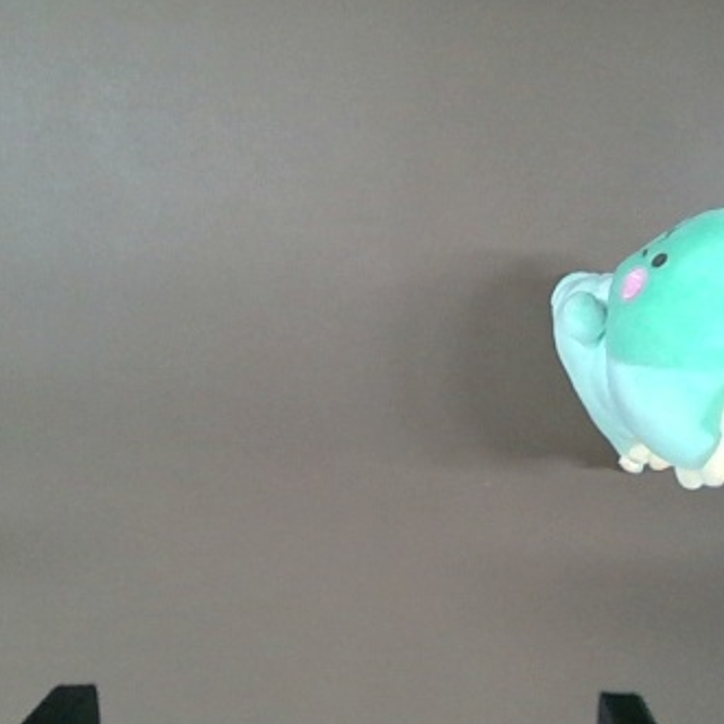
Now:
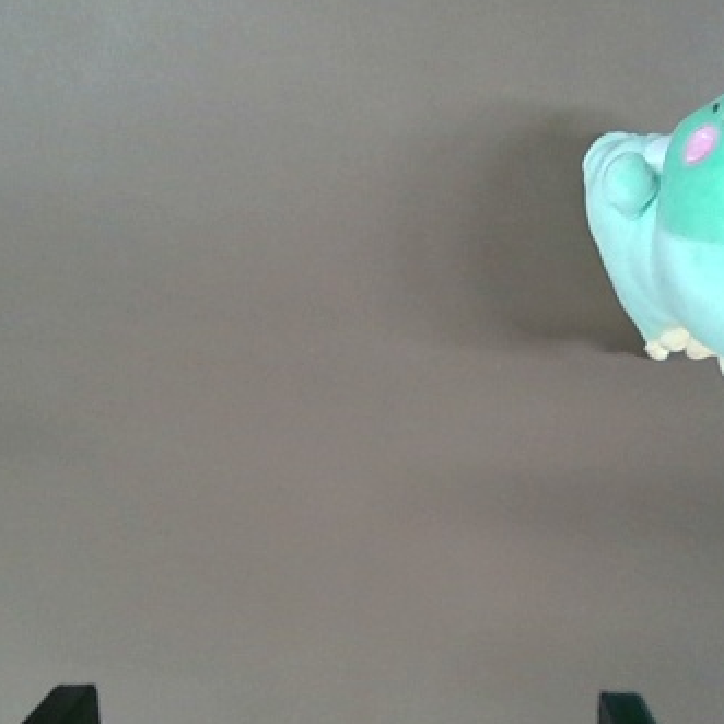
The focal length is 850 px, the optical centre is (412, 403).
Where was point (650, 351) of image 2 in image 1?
[624, 464]
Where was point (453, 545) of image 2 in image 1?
[456, 656]
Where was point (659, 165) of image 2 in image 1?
[606, 301]
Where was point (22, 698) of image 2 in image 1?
out of view
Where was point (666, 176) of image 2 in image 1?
[609, 311]
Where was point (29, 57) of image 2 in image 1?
[69, 234]
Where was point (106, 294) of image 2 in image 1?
[132, 432]
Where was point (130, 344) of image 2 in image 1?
[153, 476]
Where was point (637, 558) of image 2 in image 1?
[633, 664]
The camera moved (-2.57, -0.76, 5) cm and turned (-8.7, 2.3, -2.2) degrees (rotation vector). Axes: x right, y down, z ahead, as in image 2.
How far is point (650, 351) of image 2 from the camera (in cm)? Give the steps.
In image 1: (624, 464)
Lens distortion: small
Corrected for the turn = (624, 464) rotated by (8.7, -2.3, 2.2) degrees = (588, 342)
Parallax in x = 588 - 650 = -62 px
Pixels from centre = 588 - 412 = 176 px
Depth = (focal length × move right - pixels from centre × move ahead) / parallax = (850 × (-2.57) - 176 × 5) / (-62) = (-2184.5 - 880) / (-62) = -3064.5 / (-62) = 49.4 cm
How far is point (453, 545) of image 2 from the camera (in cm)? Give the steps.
In image 1: (456, 656)
Lens distortion: small
Corrected for the turn = (456, 656) rotated by (8.7, -2.3, 2.2) degrees = (414, 521)
Parallax in x = 414 - 453 = -39 px
Pixels from centre = 414 - 412 = 2 px
Depth = (focal length × move right - pixels from centre × move ahead) / parallax = (850 × (-2.57) - 2 × 5) / (-39) = (-2184.5 - 10) / (-39) = -2194.5 / (-39) = 56.3 cm
